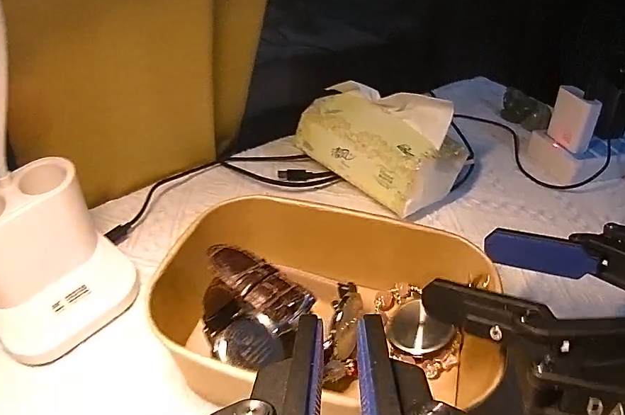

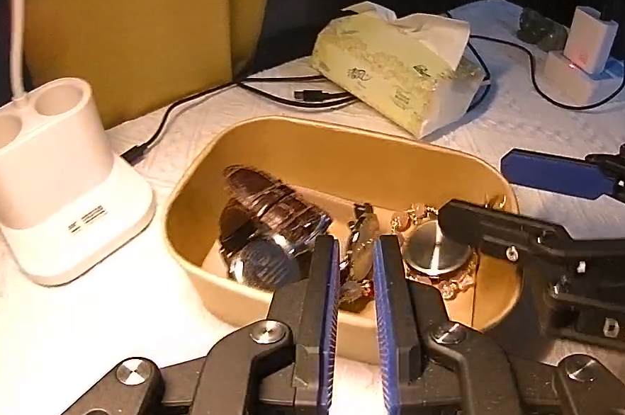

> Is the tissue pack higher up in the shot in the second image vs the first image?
Yes
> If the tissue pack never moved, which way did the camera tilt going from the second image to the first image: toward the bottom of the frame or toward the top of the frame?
Toward the top of the frame
